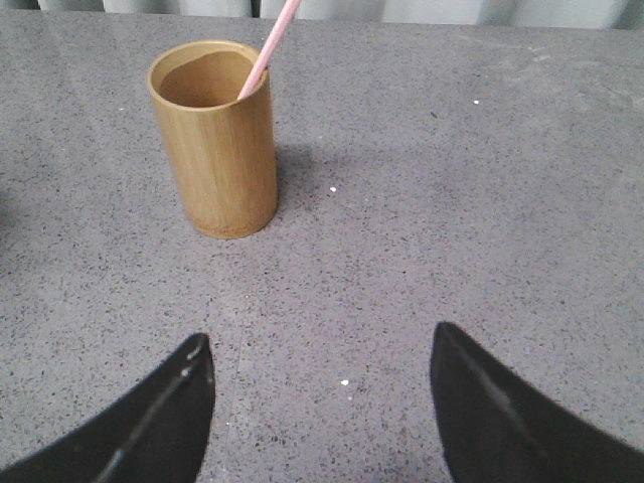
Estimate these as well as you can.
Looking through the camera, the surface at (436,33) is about 25 in away.
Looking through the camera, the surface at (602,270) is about 16 in away.
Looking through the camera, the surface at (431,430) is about 12 in away.
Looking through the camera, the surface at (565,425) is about 3 in away.
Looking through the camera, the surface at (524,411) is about 3 in away.
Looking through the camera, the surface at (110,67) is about 22 in away.
